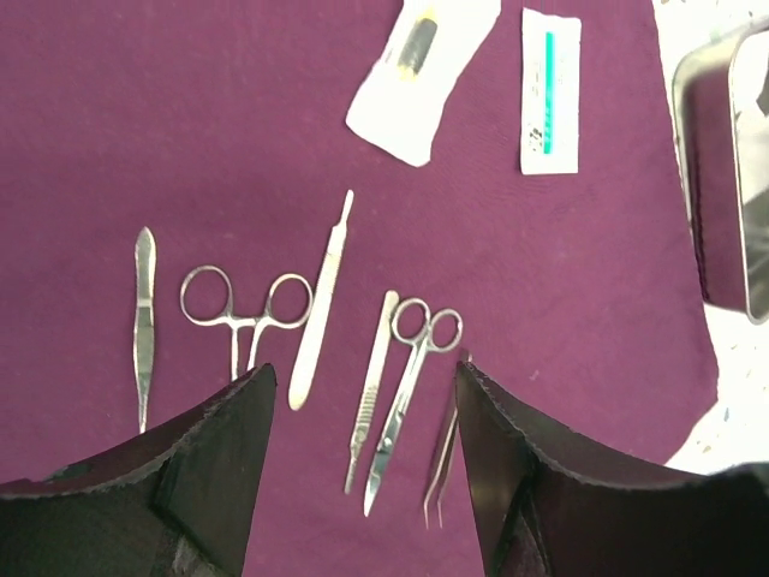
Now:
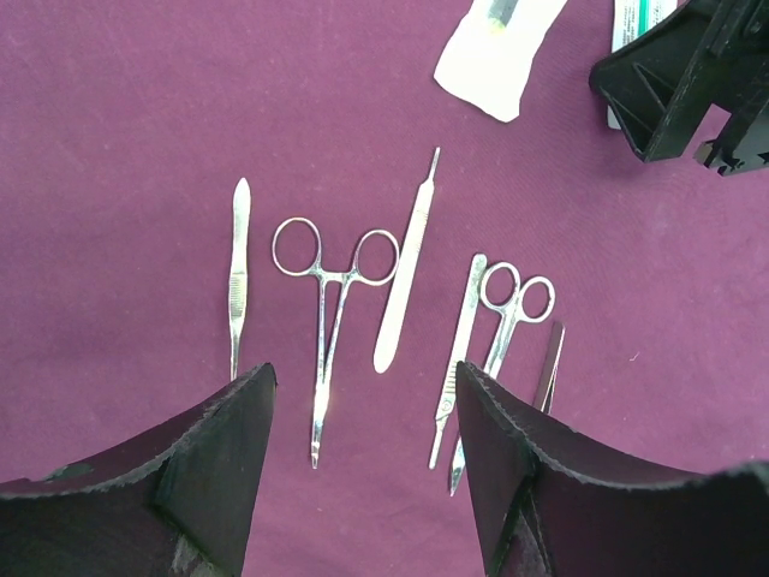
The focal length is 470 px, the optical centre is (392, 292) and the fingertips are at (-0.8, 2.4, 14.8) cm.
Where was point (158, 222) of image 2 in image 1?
[50, 279]
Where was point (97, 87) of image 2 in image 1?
out of view
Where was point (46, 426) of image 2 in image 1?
out of view
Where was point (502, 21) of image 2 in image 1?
[413, 69]
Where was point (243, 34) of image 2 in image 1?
[141, 77]
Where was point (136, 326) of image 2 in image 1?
[29, 387]
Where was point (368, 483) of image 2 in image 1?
[285, 513]
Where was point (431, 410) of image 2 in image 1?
[346, 440]
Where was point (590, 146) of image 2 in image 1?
[498, 186]
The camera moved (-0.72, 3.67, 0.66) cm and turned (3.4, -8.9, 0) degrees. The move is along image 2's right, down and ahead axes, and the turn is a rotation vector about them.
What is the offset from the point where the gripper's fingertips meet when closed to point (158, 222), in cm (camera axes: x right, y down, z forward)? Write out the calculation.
Same point in image 1: (50, 279)
Lens distortion: small
With the camera's turn undone = (50, 279) rotated by (-3.4, 8.9, 0) degrees = (151, 307)
Disparity in y = 307 - 222 = 85 px
Pixels from centre = 307 - 292 = 15 px
Depth = (focal length · move down - pixels from centre · move ahead) / disparity = (470 · 3.67 - 15 · 0.66) / 85 = (1724.9 - 9.9) / 85 = 1715 / 85 = 20.2 cm
Right of the camera = (x - centre x) · depth / focal length = (158 - 392) · 20.2 / 470 = -10.1 cm
Down from the camera = (y - centre y) · depth / focal length = (222 - 292) · 20.2 / 470 = -3.0 cm
Offset = (right, down, depth) - fingertips = (-10.1, -3.0, 20.2) - (-0.8, 2.4, 14.8) = (-9.3, -5.4, 5.4) cm
Would closing now pinch that exact spot? no
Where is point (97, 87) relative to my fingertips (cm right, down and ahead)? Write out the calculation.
Same point in image 1: out of view, so can't triangulate
Depth by eye ≈ 18.9 cm
Right of the camera ≈ -12.0 cm
Down from the camera ≈ -8.4 cm
Offset = (right, down, depth) - fingertips = (-12.0, -8.4, 18.9) - (-0.8, 2.4, 14.8) = (-11.2, -10.8, 4.1) cm
Would closing now pinch that exact spot? no
